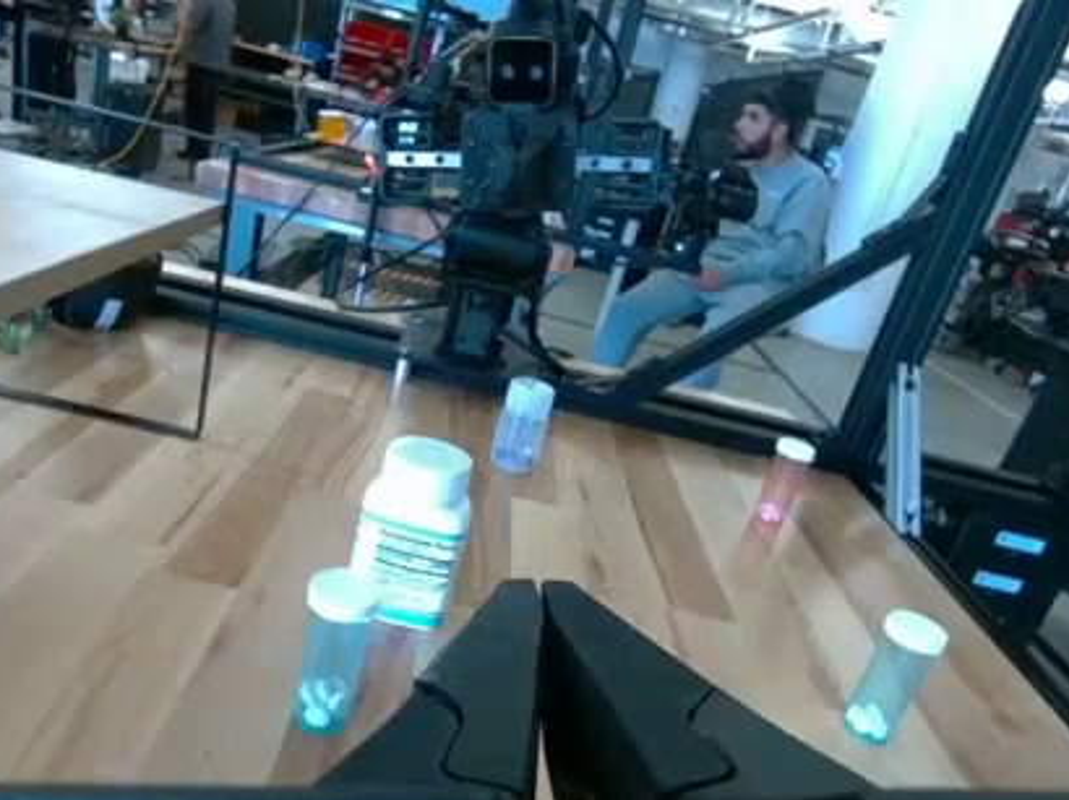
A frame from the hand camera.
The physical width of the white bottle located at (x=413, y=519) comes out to 47 millimeters.
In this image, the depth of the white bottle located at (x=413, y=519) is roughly 376 millimeters.
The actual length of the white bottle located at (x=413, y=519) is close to 88 millimeters.
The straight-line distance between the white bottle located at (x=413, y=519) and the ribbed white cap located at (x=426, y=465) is 25 millimeters.
